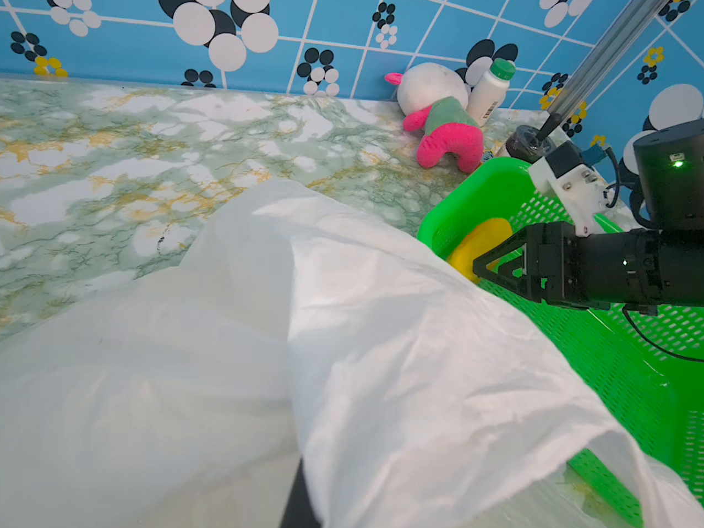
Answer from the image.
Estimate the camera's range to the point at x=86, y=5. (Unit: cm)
41.4 centimeters
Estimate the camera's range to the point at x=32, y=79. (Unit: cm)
42.8 centimeters
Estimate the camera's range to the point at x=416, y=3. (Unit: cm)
54.9 centimeters
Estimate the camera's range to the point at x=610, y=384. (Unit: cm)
46.7 centimeters
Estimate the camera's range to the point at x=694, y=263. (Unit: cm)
27.1 centimeters
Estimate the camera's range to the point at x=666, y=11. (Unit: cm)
65.4 centimeters
